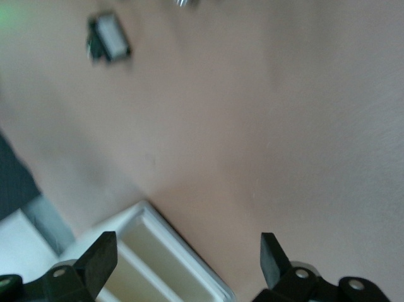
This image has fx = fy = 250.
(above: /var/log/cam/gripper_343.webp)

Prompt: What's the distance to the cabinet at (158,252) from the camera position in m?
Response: The photo places the cabinet at (158,252) at a depth of 0.465 meters.

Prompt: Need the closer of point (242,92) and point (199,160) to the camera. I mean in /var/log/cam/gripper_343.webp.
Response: Of the two, point (242,92) and point (199,160), the one nearest the camera is point (242,92).

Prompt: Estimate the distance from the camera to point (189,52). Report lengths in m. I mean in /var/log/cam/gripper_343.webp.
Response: Point (189,52) appears at a camera distance of 0.264 meters.

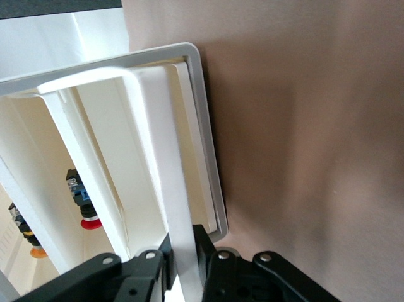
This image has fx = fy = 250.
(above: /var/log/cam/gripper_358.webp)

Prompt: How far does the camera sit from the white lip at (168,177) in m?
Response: From the viewpoint of this photo, the white lip at (168,177) is 0.121 meters away.

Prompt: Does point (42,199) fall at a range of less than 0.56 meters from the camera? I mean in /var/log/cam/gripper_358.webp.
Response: yes

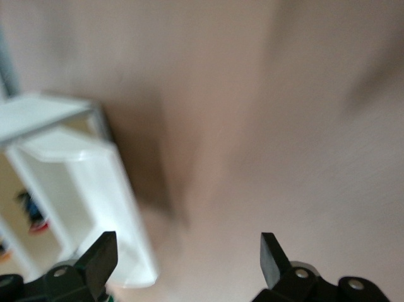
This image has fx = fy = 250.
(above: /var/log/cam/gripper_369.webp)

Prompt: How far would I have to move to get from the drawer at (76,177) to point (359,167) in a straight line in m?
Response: Taking depth into account, the drawer at (76,177) and point (359,167) are 0.461 meters apart.

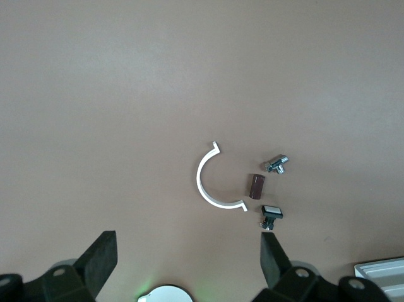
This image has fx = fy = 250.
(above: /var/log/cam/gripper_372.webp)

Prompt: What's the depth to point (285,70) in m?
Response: Point (285,70) has a depth from the camera of 0.592 meters.

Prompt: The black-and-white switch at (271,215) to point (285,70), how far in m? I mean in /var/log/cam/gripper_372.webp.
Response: From the black-and-white switch at (271,215) to point (285,70) it is 0.367 meters.

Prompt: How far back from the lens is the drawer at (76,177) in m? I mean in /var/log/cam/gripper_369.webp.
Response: Relative to the camera, the drawer at (76,177) sits at a depth of 0.469 meters.

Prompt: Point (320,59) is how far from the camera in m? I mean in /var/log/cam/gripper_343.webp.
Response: In camera coordinates, point (320,59) has a depth of 0.211 meters.

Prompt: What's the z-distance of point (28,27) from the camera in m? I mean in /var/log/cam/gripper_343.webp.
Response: The camera is separated from point (28,27) by 0.359 meters.

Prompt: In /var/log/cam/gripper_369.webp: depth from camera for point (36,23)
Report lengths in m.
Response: The depth at point (36,23) is 0.487 meters.

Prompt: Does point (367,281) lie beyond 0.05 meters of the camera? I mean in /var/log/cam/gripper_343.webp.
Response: yes

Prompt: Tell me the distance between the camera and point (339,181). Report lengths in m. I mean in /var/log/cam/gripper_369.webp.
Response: Point (339,181) is at a depth of 0.223 meters.

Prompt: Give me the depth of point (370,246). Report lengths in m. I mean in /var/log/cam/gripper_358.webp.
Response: Point (370,246) sits 0.146 meters from the camera.

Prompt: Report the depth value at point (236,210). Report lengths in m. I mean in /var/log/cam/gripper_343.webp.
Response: Along the camera's viewing axis, point (236,210) is 0.365 meters out.

